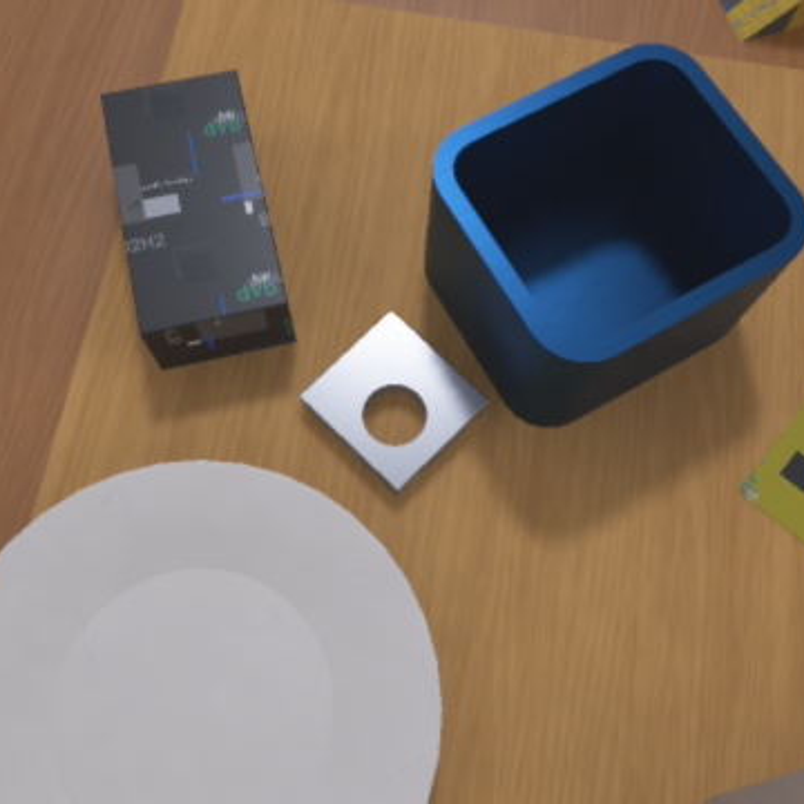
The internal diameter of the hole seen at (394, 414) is 29 millimetres.
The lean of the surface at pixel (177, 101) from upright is 90°.
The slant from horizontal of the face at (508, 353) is 90°.
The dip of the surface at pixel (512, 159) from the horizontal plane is 90°.
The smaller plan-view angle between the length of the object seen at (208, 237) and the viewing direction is 17°.
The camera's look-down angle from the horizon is 71°.
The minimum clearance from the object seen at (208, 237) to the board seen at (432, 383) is 23 millimetres.
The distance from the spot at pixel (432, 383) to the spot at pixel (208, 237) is 114 millimetres.
